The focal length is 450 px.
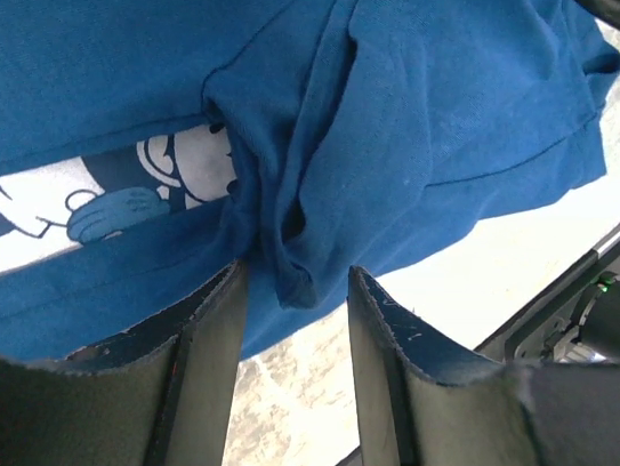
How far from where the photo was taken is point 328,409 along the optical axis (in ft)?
0.824

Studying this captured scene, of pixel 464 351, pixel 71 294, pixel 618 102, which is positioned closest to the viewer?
pixel 464 351

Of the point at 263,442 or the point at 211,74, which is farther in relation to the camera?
the point at 263,442

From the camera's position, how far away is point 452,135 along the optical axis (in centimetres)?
18.2

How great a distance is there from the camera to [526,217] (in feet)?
0.943

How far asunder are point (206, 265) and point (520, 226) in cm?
21.6

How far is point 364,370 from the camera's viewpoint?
10.0 centimetres

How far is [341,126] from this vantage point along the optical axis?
145mm

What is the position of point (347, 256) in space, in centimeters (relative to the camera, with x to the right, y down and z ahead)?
(1.4, 0.8, 16.1)

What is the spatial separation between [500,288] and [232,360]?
0.235 m

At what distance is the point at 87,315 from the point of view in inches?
5.79

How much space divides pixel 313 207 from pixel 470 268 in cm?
16.4

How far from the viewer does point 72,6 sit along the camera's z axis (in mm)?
112

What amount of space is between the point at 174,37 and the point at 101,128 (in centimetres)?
3.4

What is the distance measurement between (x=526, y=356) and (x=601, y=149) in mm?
175

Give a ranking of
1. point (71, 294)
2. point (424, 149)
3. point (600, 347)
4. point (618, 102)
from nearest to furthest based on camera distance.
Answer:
point (71, 294), point (424, 149), point (618, 102), point (600, 347)

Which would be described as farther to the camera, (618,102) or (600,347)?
(600,347)

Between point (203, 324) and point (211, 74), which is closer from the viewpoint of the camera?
point (203, 324)

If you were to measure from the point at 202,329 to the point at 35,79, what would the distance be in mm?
81

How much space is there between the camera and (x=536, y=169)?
226 millimetres

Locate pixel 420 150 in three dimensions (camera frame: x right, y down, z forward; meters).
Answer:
(0.041, -0.031, 0.164)

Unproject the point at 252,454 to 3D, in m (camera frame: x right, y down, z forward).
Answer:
(-0.029, 0.113, 0.232)

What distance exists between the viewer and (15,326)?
5.45 inches
